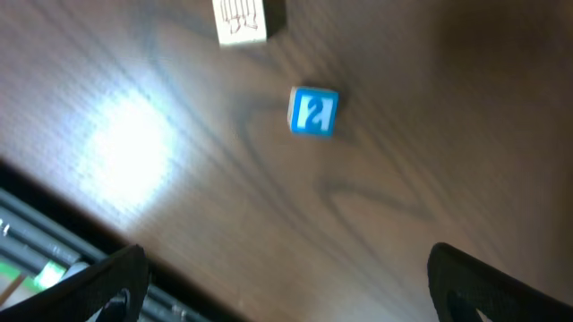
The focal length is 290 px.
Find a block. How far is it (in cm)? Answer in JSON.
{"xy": [313, 106], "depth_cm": 19.7}
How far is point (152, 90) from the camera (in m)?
0.219
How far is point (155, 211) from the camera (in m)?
0.249
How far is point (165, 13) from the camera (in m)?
0.203
